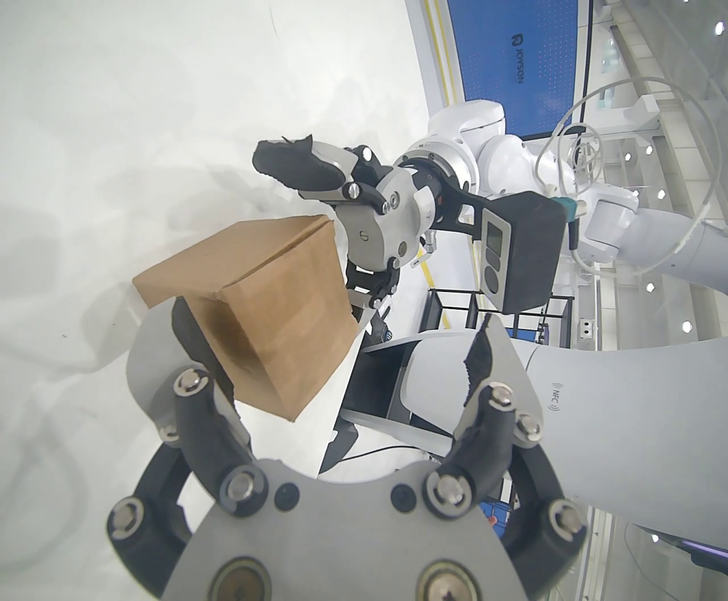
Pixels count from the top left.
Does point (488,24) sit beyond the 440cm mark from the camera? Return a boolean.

false

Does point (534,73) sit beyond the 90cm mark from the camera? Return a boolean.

true

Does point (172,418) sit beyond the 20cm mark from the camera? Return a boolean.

false

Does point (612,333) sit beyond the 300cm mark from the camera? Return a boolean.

true

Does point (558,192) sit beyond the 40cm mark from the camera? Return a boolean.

false

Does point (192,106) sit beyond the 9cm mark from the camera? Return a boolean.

true

